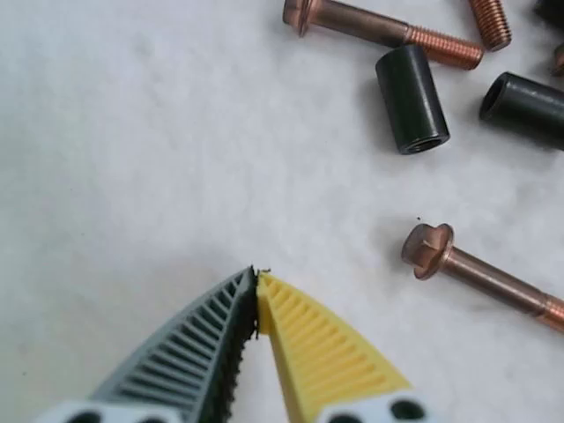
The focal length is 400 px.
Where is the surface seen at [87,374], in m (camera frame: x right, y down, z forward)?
(-0.066, 0.054, 0.135)

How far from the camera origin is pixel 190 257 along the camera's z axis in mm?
139

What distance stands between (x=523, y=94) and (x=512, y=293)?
0.06 metres

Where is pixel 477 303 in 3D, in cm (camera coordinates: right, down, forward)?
(6.5, 3.0, 13.3)

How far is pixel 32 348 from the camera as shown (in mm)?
138

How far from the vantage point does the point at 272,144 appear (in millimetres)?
144

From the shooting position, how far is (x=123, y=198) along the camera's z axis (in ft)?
0.47

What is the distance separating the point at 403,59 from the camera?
132 millimetres

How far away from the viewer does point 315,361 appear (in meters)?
0.09

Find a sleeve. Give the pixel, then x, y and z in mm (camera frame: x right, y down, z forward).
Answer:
(411, 99), at (42, -37, 130)

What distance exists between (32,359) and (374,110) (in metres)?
0.15

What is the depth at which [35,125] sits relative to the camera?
150 mm

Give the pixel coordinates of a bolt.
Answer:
(480, 278)

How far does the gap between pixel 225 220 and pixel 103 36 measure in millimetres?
87

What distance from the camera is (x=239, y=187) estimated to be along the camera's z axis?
0.14 meters

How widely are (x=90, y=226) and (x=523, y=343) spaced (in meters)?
0.15
